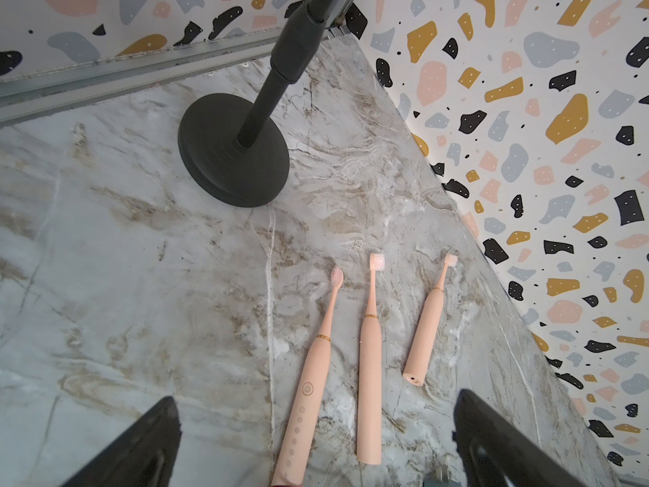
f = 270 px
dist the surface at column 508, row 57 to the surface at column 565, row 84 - 8.4 cm
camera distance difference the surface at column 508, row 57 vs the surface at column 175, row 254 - 19.6 cm
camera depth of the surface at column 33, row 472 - 14.9 cm
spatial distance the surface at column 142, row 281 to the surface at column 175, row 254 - 3.1 cm
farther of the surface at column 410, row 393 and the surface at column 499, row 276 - the surface at column 499, row 276
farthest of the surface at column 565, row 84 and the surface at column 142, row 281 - the surface at column 565, row 84
